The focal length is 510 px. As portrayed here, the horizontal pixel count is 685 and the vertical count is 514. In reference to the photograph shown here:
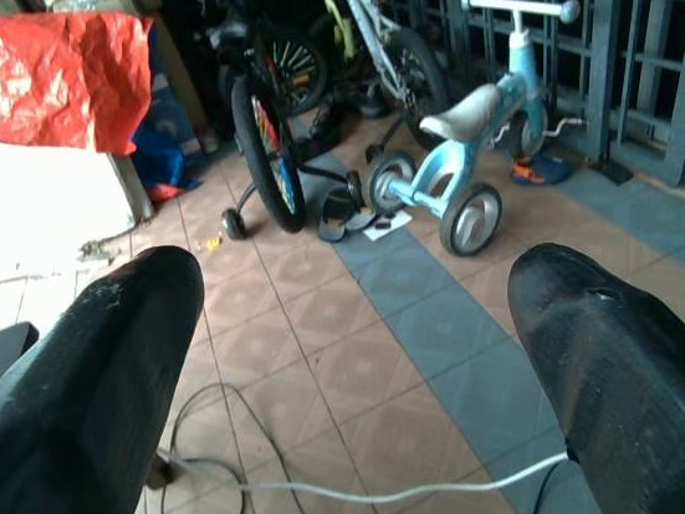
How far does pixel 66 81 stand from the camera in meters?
1.45

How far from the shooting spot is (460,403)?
3.066 ft

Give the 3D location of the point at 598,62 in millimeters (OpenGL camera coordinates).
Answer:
(583, 442, -1151)

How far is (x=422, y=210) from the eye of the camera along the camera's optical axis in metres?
1.34

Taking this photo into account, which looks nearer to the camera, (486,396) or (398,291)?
(486,396)

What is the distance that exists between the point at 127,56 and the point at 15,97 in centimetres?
34.2

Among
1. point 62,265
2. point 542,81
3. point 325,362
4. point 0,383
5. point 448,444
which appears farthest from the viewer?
point 62,265

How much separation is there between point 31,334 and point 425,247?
846mm

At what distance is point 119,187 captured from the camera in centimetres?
157.6

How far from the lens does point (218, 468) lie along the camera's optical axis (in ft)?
3.12

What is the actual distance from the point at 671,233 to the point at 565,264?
47.04 inches

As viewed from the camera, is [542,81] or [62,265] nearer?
[542,81]

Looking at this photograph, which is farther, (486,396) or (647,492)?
(486,396)

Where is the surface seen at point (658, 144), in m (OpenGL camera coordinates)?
(0.731, 0.260, -1.180)

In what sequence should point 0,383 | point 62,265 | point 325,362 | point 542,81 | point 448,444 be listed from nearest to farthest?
1. point 0,383
2. point 448,444
3. point 325,362
4. point 542,81
5. point 62,265

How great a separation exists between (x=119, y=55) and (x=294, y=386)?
116.3 cm

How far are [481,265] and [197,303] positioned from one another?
43.66 inches

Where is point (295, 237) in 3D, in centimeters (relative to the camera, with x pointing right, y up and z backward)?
(-13.2, 5.5, -139.8)

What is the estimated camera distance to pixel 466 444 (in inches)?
34.63

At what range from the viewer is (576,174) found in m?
1.29

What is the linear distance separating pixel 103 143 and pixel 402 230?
0.95m

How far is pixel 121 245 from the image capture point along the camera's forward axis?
62.12 inches

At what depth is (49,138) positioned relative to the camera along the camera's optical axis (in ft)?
4.88
